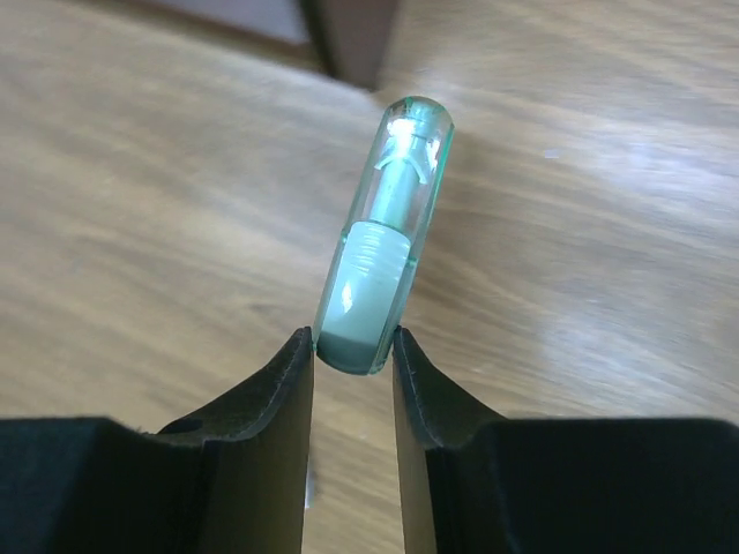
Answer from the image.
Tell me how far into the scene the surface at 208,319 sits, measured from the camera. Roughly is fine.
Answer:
22 cm
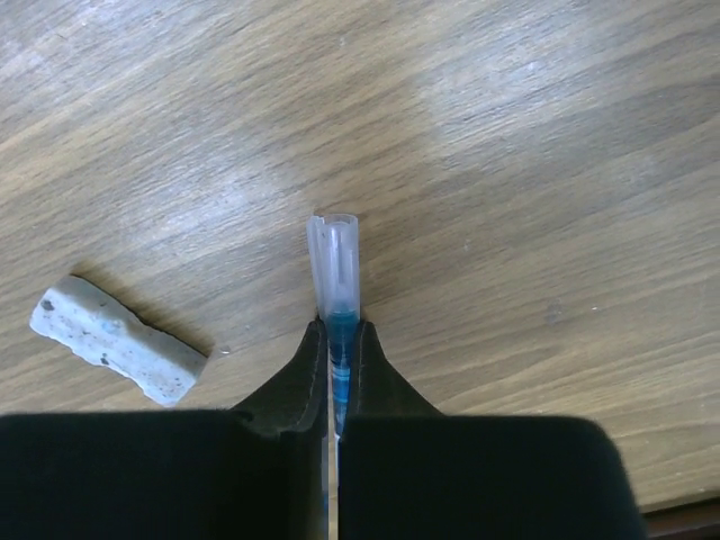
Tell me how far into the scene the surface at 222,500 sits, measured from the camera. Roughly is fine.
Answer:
3 cm
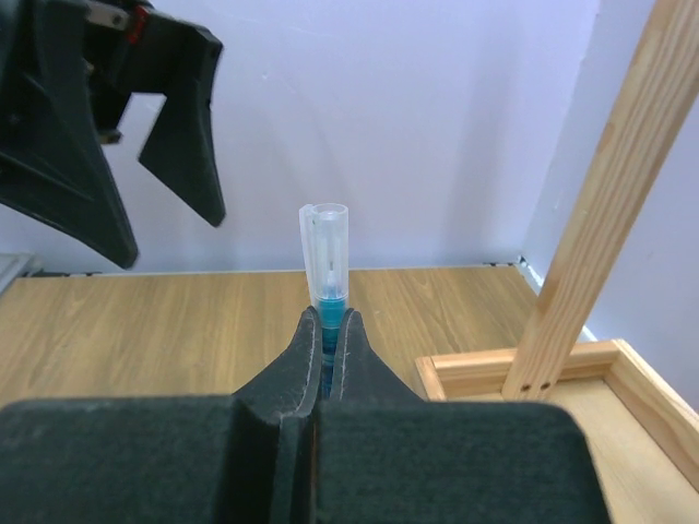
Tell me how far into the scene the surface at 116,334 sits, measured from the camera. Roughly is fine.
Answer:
49 cm
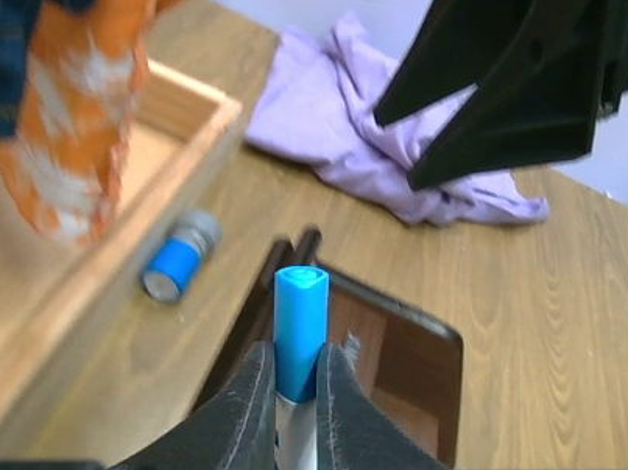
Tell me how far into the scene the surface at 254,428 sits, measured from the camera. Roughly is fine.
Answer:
9 cm
